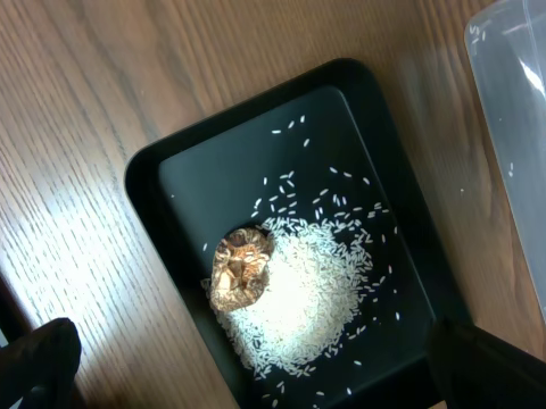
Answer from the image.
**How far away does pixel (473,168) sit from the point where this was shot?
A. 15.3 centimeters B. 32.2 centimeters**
B.

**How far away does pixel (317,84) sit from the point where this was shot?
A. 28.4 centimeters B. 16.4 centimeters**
A.

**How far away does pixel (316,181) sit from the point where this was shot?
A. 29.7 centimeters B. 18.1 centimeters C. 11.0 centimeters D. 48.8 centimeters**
A.

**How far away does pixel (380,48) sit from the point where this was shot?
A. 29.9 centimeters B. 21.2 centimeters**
A.

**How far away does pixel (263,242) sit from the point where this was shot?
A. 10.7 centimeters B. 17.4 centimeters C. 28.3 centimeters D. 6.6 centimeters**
C.

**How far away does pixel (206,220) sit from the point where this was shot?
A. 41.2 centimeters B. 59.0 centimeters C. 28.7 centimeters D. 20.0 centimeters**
C.

